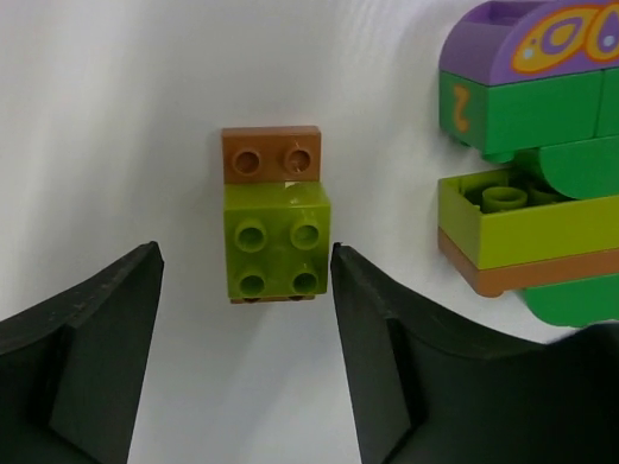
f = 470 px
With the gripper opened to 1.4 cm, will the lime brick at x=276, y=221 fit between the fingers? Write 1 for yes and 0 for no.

0

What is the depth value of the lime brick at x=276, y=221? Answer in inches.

5.2 in.

